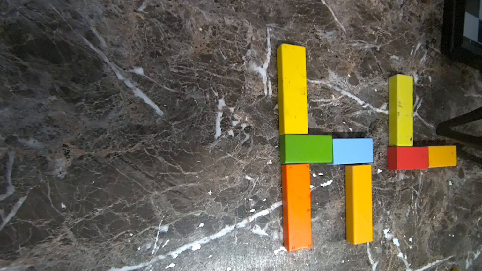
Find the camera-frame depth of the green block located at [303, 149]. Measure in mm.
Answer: 237 mm
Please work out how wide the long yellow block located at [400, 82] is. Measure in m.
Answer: 0.033 m
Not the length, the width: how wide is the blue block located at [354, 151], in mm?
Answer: 28 mm
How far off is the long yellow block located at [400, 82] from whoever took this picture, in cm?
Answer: 28.5 cm
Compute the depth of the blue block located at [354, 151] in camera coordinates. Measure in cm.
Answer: 26.1 cm
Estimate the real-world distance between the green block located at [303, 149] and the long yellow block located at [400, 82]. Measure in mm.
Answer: 171 mm
